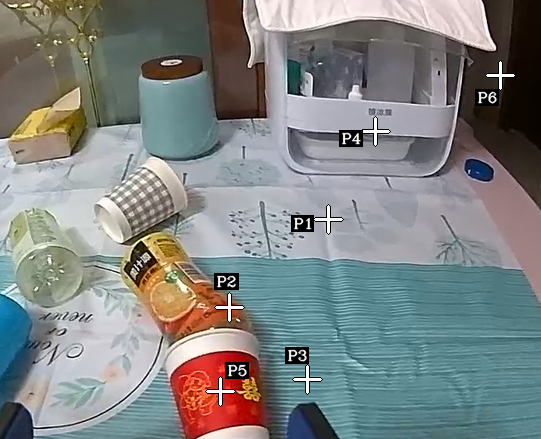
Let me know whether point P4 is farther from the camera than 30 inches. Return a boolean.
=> False
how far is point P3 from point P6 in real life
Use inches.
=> 128.4
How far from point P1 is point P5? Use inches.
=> 11.7
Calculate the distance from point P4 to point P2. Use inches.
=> 13.2
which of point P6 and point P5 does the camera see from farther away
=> point P6
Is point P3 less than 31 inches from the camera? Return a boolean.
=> True
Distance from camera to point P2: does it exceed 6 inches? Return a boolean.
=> True
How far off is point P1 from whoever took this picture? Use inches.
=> 20.4
